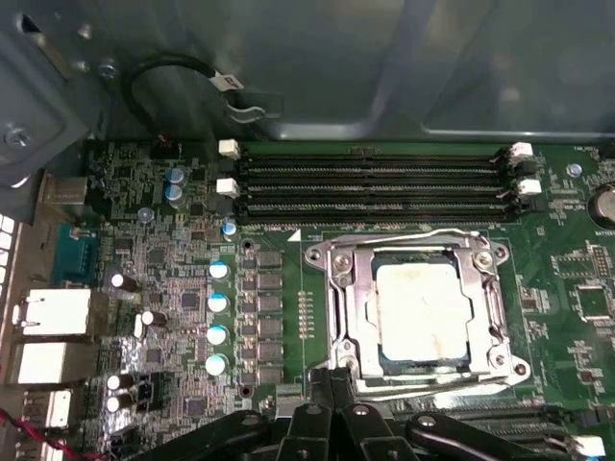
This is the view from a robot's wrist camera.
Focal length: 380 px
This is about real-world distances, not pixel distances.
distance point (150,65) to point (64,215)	8.1 centimeters
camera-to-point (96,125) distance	15.3 centimeters
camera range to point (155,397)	15.9 centimeters
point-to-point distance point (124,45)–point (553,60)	17.0 centimeters
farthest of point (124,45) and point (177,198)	Point (177,198)
